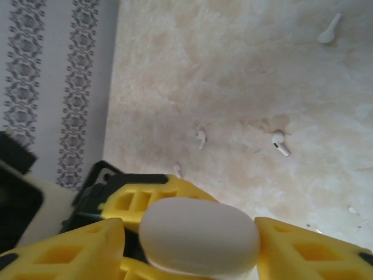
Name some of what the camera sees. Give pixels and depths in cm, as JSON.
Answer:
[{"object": "charging case", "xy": [198, 236], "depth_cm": 7.3}]

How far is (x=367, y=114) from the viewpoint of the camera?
235 millimetres

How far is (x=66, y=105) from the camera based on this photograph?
26.00 inches

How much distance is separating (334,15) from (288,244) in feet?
0.967

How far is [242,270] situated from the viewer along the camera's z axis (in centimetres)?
7.4

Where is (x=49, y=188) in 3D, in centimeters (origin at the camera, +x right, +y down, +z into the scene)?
(-7.5, 2.5, 12.5)

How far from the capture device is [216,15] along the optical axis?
0.387m

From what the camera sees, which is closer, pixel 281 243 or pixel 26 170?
pixel 281 243

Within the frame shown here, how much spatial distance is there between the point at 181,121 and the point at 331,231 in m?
0.288

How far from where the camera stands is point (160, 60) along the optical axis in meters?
0.496

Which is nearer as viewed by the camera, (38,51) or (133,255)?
(133,255)

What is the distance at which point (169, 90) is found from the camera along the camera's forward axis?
47.1 cm

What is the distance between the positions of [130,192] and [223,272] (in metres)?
0.062

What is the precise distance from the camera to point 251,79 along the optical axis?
0.335m

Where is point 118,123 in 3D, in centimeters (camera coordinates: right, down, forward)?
(-18.6, -5.1, 62.6)

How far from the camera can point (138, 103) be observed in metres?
0.555

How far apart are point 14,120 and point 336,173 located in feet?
2.288
